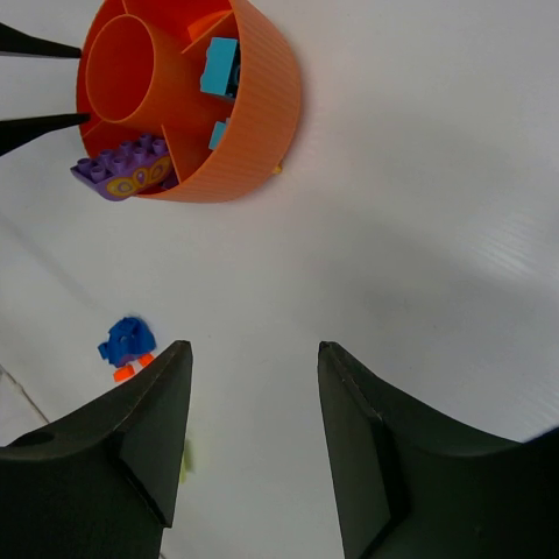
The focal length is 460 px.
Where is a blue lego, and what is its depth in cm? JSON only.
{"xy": [131, 337], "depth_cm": 43.5}
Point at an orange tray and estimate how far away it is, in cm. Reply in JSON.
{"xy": [141, 69], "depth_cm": 30.7}
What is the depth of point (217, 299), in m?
0.39
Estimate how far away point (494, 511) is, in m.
0.04
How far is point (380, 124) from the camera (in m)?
0.31
